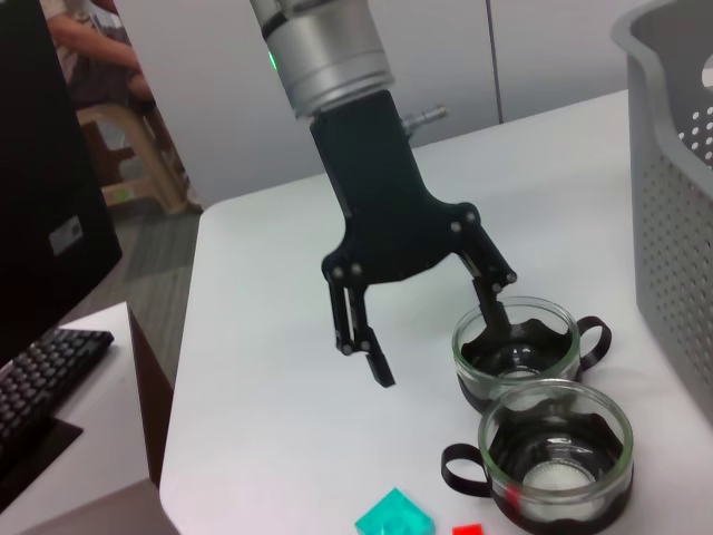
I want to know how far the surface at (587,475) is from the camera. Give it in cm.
36.8

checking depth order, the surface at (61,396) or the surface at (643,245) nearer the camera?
surface at (643,245)

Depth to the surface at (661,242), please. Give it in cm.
37.5

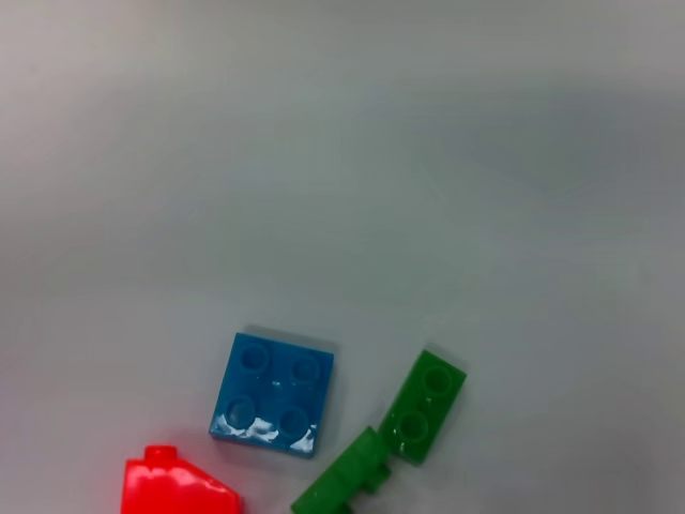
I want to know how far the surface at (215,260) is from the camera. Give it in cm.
21.6

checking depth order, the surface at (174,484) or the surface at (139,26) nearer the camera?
surface at (174,484)

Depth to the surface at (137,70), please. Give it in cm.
24.3

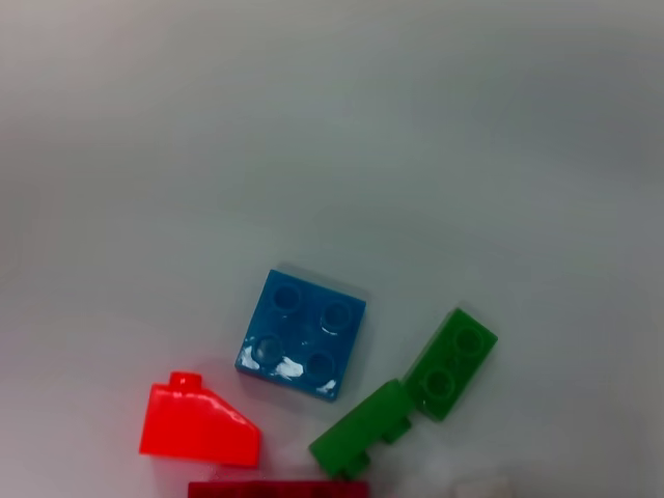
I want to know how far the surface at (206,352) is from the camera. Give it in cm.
19.0

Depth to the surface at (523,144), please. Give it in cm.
21.8

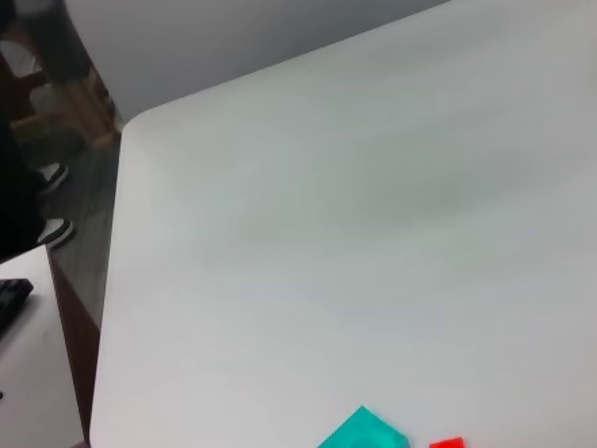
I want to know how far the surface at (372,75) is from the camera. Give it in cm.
67.1

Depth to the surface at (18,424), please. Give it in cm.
78.8

